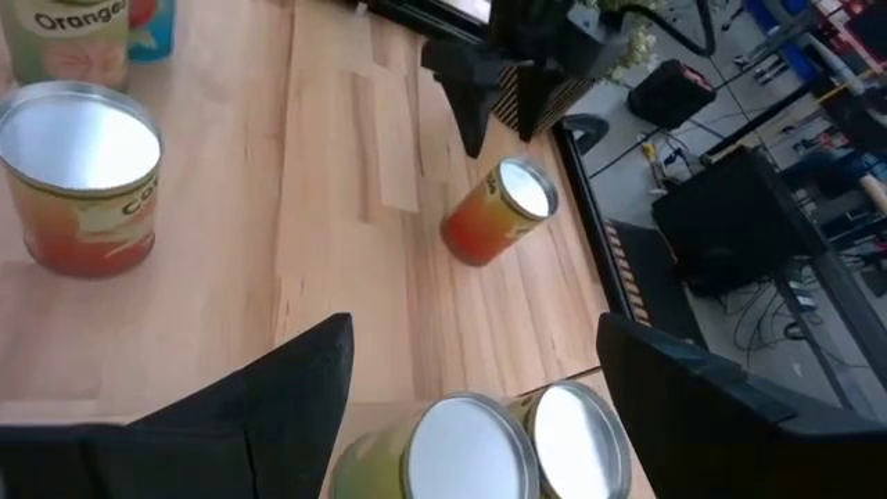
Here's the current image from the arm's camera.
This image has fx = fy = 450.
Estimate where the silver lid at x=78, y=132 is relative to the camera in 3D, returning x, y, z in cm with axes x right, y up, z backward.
(-18.0, 5.9, -22.0)
